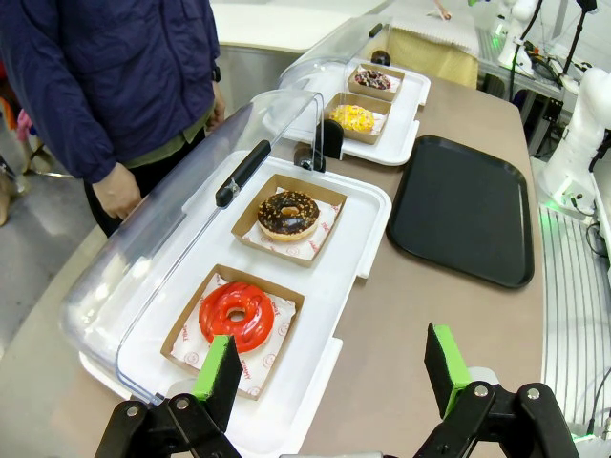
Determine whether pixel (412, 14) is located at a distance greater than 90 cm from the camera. Yes.
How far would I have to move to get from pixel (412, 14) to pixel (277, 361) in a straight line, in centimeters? 171.4 cm.
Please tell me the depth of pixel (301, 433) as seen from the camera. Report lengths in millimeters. 331 mm.
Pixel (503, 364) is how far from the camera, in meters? 0.400 m.
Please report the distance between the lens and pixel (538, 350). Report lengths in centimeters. 40.9 cm.
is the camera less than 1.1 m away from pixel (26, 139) No.
